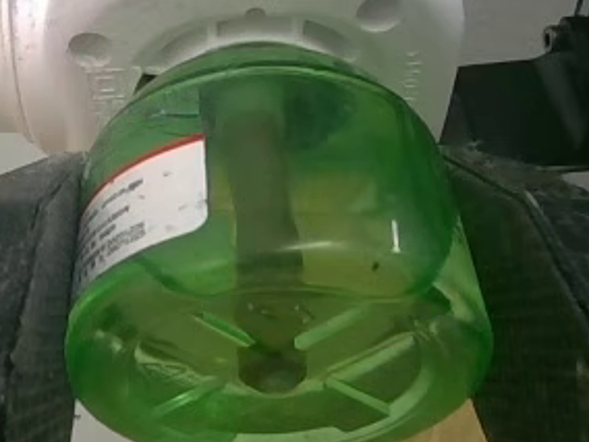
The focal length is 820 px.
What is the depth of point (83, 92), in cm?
10.3
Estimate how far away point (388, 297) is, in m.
0.074
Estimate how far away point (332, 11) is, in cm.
9.6
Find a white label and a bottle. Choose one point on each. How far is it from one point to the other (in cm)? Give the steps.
White label: pixel (150, 204), depth ≈ 7.8 cm
Bottle: pixel (281, 308), depth ≈ 7.5 cm
Gap across the image ≈ 1.5 cm
Depth gap = 7.8 - 7.5 = 0.3 cm
Total distance = sqrt(gap across the image^2 + depth gap^2) = sqrt(1.5^2 + 0.3^2) = 1.5 cm
